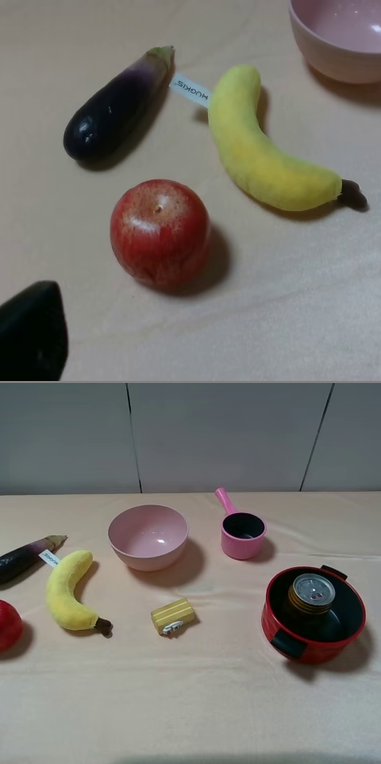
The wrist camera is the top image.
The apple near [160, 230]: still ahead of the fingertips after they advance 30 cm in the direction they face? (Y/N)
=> N
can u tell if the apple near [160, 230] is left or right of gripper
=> left
